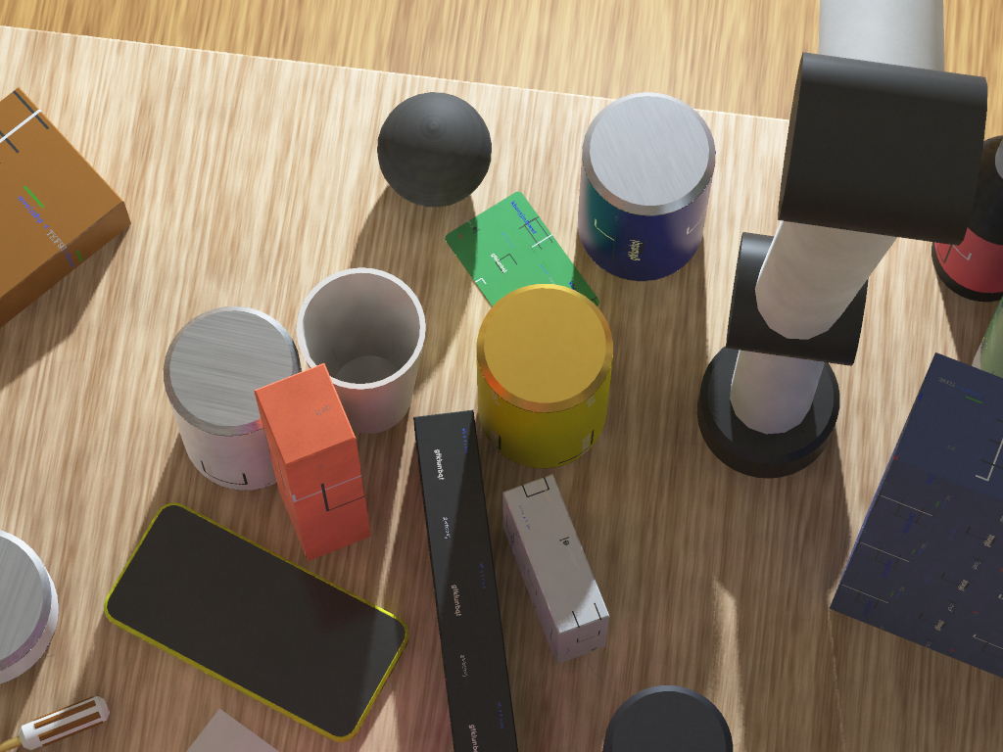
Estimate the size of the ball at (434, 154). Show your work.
Actual size ≈ 6.6 cm
Endpoints: (434, 92), (434, 207)
Size in pixels = 207 − 92 = 115 px
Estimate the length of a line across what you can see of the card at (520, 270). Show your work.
Actual size ≈ 5.4 cm
Endpoints: (485, 296), (558, 244)
Size in pixels = √((558 − 485)² + (296 − 244)²) = 90 px
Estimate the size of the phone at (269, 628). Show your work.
Actual size ≈ 16.1 cm
Endpoints: (131, 554), (382, 688)
Size in pixels = √((382 − 131)² + (688 − 554)²) = 285 px
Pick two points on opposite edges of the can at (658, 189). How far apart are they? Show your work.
Actual size ≈ 7.2 cm
Endpoints: (581, 175), (708, 198)
Size in pixels = √((708 − 581)² + (198 − 175)²) = 129 px
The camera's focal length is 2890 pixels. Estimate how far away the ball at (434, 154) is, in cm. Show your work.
Depth = focal length × actual size ÷ size in pixels = 2890 × 6.6 ÷ 115 = 165.9 cm
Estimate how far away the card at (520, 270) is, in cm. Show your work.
Depth = focal length × actual size ÷ size in pixels = 2890 × 5.4 ÷ 90 = 173.4 cm
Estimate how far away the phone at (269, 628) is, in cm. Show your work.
Depth = focal length × actual size ÷ size in pixels = 2890 × 16.1 ÷ 285 = 163.3 cm
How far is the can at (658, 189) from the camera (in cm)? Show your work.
Depth = focal length × actual size ÷ size in pixels = 2890 × 7.2 ÷ 129 = 161.3 cm
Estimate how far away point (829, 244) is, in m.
1.131
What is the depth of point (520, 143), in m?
1.716
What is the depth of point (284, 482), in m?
1.532
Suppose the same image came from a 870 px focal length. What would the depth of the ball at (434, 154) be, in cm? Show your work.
Depth = focal length × actual size ÷ size in pixels = 870 × 6.6 ÷ 115 = 49.9 cm
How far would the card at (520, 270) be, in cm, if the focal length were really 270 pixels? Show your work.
Depth = focal length × actual size ÷ size in pixels = 270 × 5.4 ÷ 90 = 16.2 cm
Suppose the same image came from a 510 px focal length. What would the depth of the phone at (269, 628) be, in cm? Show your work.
Depth = focal length × actual size ÷ size in pixels = 510 × 16.1 ÷ 285 = 28.8 cm
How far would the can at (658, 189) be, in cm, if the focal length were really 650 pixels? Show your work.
Depth = focal length × actual size ÷ size in pixels = 650 × 7.2 ÷ 129 = 36.3 cm
